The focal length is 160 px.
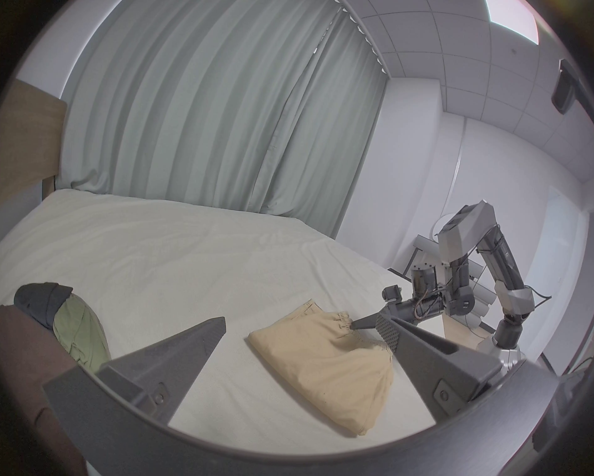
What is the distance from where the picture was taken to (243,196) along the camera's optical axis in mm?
1268

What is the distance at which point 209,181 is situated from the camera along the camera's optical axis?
1.009 meters

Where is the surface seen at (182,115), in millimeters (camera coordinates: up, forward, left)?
(724, 686, 679)

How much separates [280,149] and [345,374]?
1378mm

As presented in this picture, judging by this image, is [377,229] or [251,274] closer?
[251,274]

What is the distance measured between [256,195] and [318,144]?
795 mm

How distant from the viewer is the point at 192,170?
2.916ft

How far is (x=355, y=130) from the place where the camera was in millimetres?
1664

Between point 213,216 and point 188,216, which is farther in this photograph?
point 213,216

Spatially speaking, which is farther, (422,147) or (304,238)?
(422,147)

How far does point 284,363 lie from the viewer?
0.733ft

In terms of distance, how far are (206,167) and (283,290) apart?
972mm

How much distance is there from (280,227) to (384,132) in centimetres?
199.7

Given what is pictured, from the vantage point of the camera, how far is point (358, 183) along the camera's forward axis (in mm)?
2091

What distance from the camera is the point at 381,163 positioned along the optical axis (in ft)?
6.245

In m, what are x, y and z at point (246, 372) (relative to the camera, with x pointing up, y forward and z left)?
(-0.219, 0.211, 0.083)

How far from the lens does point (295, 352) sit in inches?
9.97

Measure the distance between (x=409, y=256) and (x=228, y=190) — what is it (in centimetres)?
244.6

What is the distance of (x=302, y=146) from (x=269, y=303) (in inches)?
54.38

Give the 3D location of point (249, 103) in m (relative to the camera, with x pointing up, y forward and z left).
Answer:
(0.929, 0.904, 0.332)

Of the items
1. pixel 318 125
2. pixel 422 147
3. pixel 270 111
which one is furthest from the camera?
pixel 422 147

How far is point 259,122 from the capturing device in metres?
1.029

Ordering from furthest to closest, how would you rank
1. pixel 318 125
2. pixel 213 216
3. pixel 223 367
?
pixel 318 125 > pixel 213 216 > pixel 223 367
